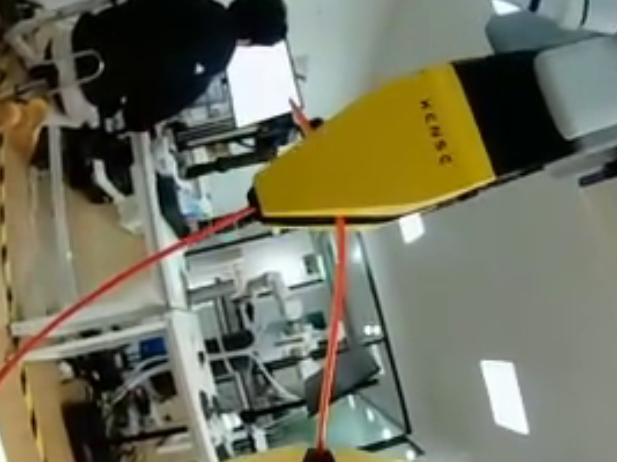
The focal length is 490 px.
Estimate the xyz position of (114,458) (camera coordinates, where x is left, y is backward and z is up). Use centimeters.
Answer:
(102.9, -222.4, -119.2)

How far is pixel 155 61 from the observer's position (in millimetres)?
1540

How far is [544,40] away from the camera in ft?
0.33

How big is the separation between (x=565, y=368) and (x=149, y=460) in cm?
270.9

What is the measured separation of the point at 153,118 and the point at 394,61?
308.8 centimetres

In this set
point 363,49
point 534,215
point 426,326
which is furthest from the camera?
point 426,326

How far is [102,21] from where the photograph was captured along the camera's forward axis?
150.0cm

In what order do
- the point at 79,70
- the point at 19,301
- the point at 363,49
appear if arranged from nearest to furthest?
the point at 79,70 → the point at 19,301 → the point at 363,49

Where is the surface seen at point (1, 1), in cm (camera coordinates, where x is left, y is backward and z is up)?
(157.0, -192.0, 117.2)

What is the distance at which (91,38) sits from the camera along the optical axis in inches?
58.57

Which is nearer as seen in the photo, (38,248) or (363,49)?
(38,248)

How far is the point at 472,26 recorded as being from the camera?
2776 millimetres

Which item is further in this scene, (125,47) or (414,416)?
(414,416)

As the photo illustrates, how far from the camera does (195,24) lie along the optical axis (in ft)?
5.05

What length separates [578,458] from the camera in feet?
7.87

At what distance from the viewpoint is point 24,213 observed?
2.07 m

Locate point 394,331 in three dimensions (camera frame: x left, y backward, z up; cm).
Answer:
(-106.0, -591.3, -124.8)

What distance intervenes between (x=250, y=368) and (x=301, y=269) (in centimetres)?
283.9

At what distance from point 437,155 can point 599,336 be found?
8.525 ft

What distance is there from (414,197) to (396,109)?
0.061ft

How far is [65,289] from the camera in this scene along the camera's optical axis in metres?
2.21

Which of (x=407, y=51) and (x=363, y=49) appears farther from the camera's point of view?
(x=363, y=49)

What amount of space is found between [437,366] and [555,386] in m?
2.15
